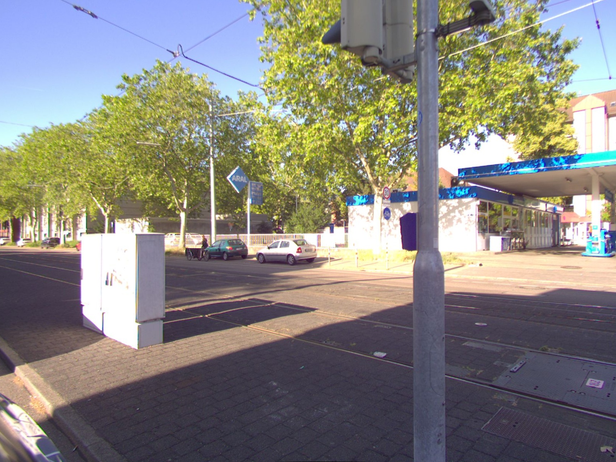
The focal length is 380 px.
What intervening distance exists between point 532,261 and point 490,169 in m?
6.25

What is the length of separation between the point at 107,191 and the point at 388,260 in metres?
42.7

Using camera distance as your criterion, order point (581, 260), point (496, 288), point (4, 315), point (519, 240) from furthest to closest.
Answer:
1. point (519, 240)
2. point (581, 260)
3. point (496, 288)
4. point (4, 315)

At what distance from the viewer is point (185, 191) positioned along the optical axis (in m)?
36.9

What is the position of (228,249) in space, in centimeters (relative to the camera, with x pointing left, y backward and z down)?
(524, -2579, 120)

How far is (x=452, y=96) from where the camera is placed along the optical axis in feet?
6.40

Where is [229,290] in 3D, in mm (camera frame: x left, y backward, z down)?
(1916, -9595, 1440)

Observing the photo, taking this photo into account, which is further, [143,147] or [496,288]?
[143,147]

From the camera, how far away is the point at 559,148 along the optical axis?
54189 millimetres

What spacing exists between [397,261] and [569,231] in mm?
40845

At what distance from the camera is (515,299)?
7.90 meters

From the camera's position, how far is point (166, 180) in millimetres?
35252

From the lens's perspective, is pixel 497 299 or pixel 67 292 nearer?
pixel 497 299

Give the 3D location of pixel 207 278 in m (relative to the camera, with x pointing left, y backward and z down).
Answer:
(3.29, -12.78, 1.53)

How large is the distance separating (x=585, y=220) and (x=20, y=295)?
54.3 m

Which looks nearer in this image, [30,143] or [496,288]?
[496,288]

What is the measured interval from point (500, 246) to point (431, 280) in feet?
40.1

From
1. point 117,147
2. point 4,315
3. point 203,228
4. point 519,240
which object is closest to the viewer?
point 4,315

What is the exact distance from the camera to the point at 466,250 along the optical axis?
74.3 feet

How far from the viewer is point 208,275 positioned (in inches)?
535

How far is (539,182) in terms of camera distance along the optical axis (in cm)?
2425

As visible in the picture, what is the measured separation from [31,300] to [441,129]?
32.4ft

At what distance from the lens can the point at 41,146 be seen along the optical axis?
163 feet
